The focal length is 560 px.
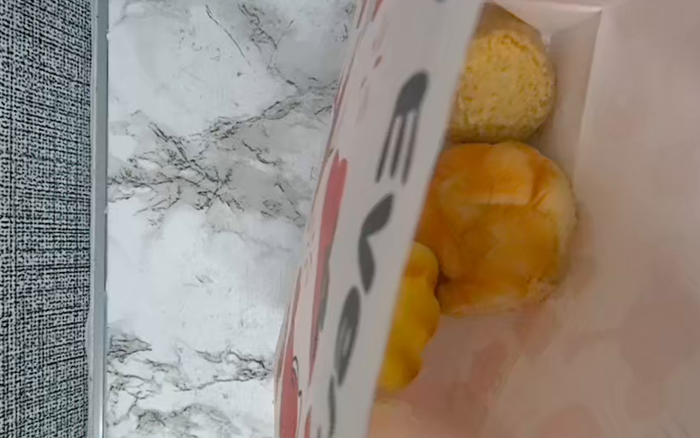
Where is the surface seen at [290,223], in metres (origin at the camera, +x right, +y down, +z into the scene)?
(-0.039, 0.003, 0.356)

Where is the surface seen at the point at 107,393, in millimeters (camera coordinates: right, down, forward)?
(-181, 122, 395)

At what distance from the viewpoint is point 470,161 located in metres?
0.22

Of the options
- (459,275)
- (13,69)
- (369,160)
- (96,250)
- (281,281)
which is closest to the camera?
(369,160)

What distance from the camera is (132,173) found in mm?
390

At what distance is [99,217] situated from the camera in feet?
1.45

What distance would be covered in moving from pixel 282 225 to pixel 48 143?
0.22 m

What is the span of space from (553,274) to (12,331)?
1.248 feet

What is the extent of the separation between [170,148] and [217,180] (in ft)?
0.14

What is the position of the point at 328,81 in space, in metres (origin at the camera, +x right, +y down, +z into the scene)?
(-0.014, -0.079, 0.351)

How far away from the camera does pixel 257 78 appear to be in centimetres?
36.4

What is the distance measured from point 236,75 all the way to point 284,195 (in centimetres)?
8.2

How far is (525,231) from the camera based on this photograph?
0.697ft

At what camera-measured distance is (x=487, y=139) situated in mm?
232

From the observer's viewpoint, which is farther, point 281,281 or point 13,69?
point 13,69

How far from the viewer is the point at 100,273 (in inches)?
17.19

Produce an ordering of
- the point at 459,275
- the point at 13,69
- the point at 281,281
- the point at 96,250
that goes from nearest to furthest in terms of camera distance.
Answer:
the point at 459,275 < the point at 281,281 < the point at 13,69 < the point at 96,250

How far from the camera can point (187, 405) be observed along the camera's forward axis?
374mm

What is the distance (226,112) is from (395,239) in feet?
1.03

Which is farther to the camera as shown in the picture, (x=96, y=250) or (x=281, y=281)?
(x=96, y=250)

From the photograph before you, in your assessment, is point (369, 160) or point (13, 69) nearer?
point (369, 160)

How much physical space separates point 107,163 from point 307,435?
39.8 cm

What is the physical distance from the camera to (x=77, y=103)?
45.6 centimetres
